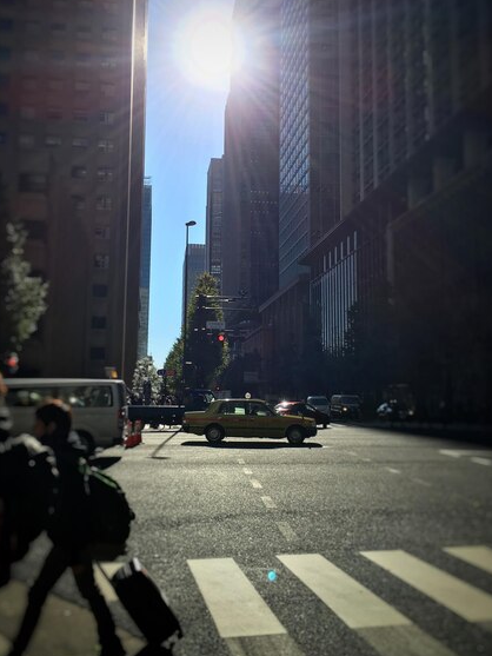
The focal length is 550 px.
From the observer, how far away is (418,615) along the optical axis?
182cm

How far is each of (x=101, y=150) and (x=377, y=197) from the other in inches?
41.6

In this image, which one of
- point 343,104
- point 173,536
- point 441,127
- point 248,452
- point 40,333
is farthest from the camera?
point 248,452

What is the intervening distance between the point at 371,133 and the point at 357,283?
22.3 inches

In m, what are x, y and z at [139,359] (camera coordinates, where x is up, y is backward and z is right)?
(-0.17, -2.92, -0.57)

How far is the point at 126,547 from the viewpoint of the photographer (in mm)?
2230

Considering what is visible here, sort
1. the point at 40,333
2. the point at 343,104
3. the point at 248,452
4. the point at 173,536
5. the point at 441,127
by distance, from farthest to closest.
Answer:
the point at 248,452
the point at 173,536
the point at 343,104
the point at 40,333
the point at 441,127

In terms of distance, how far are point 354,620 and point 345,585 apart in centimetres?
11

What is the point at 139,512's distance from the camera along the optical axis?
248cm

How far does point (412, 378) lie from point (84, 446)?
3.93 ft

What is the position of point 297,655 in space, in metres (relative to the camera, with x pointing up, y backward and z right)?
(-1.52, -2.58, 0.24)

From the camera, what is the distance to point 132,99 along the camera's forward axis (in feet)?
7.65

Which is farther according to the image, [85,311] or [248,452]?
[248,452]

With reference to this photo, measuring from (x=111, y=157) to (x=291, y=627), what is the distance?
2.24 meters

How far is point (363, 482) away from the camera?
94.2 inches

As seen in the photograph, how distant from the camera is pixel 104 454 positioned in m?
2.26

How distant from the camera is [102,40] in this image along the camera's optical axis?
2.29m

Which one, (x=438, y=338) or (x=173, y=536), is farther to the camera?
(x=173, y=536)

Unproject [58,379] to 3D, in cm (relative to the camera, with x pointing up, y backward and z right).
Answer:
(-19, -199, -69)

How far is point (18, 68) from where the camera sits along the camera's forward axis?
7.21ft

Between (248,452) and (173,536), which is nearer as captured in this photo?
(173,536)

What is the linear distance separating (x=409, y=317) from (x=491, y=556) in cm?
80

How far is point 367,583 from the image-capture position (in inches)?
80.7
